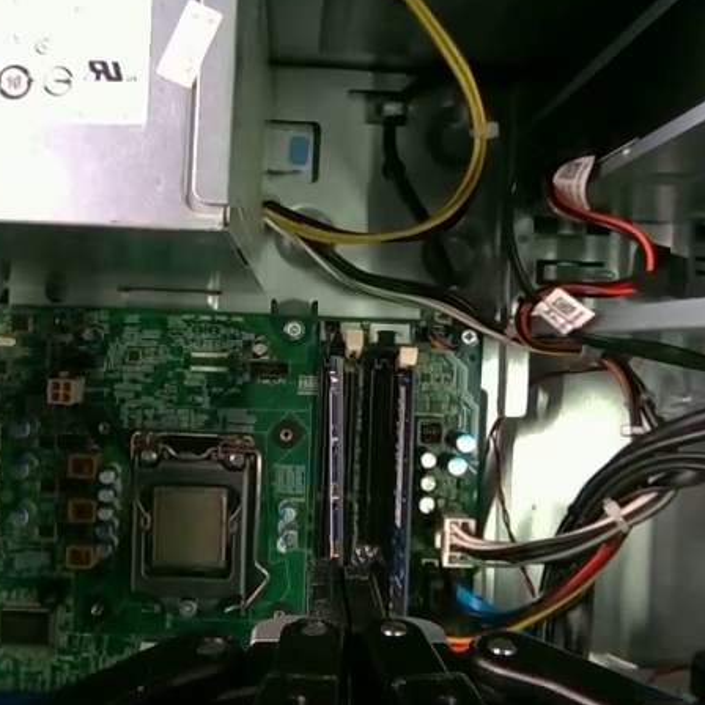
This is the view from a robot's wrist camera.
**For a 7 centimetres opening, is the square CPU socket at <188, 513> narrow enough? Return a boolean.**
True

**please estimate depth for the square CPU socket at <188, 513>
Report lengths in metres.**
About 0.251 metres

